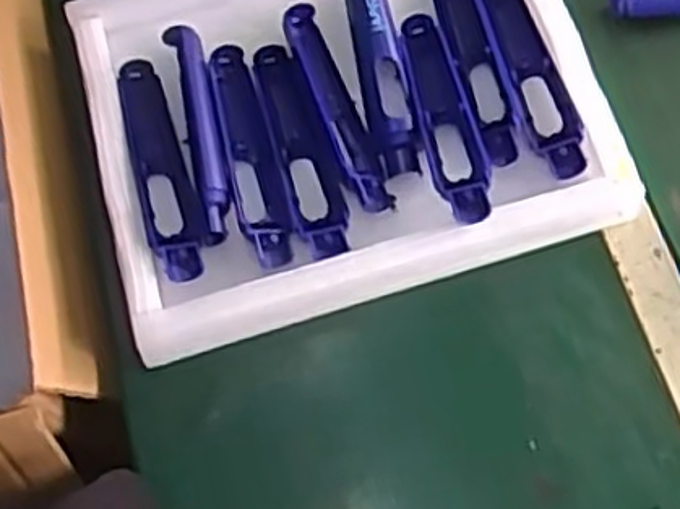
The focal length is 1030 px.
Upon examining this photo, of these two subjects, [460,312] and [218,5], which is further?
[218,5]

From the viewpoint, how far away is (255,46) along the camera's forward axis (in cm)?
76.3

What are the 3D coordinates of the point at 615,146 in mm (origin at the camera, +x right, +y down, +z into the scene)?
(186, -73, 692)

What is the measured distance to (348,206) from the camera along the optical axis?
2.340 feet

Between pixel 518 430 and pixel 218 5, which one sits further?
pixel 218 5

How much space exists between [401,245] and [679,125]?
0.24 meters

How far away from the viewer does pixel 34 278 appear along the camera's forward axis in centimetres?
76.6

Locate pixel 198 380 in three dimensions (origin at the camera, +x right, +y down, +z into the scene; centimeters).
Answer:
(-9.6, 8.6, 71.1)

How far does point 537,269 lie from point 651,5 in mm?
232

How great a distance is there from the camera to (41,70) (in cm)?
83.6

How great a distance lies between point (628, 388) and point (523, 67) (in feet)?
0.79

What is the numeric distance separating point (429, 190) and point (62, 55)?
0.32 metres

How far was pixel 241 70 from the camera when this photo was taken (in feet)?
2.53

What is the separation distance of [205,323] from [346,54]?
272mm

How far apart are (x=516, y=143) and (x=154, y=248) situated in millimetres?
261

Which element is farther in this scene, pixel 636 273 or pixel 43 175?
pixel 43 175

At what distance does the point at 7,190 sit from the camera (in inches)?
31.38

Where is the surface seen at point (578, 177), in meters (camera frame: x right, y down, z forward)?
(0.163, -0.053, 0.704)

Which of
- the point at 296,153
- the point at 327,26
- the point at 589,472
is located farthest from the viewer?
the point at 327,26

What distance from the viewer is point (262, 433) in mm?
695

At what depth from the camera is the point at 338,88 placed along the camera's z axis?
0.76 m

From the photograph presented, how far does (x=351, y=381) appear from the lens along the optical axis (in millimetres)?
707

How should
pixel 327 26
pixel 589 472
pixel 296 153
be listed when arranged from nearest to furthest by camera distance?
pixel 589 472
pixel 296 153
pixel 327 26
